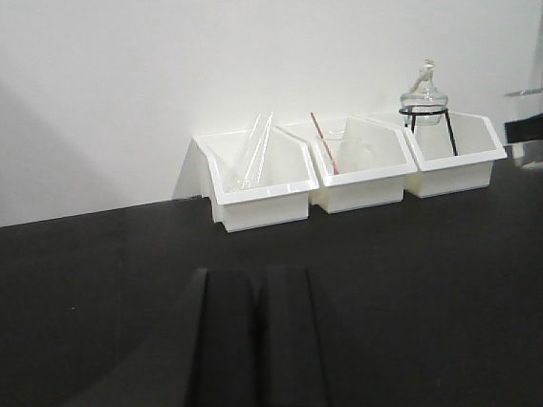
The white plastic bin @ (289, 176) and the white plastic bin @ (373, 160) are 0.155 m apart.
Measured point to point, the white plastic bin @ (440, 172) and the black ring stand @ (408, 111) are 0.120 m apart.
